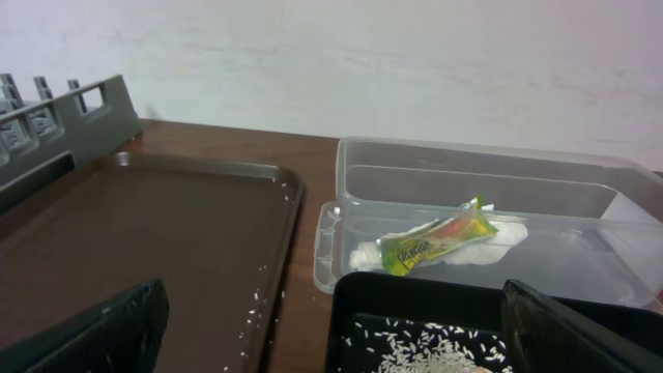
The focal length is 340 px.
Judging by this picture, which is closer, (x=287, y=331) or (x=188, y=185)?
(x=287, y=331)

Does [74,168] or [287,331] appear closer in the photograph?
[287,331]

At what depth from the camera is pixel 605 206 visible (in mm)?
375

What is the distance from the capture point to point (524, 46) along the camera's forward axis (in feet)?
1.66

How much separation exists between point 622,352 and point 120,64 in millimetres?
713

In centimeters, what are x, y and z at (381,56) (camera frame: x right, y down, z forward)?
(8.5, -20.5, 53.4)

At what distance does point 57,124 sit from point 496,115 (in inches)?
25.08

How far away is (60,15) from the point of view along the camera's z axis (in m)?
0.56

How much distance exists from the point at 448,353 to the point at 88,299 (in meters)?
0.30

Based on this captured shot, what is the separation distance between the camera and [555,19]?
1.589 feet

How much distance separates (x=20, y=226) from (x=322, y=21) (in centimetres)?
46.6

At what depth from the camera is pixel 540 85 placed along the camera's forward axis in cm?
52.8

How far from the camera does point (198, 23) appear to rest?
541mm

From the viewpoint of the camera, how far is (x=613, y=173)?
1.184 feet

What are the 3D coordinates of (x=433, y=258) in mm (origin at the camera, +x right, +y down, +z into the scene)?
(97, 68, 310)

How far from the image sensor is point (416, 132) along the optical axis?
0.58 metres

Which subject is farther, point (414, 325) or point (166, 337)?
point (414, 325)
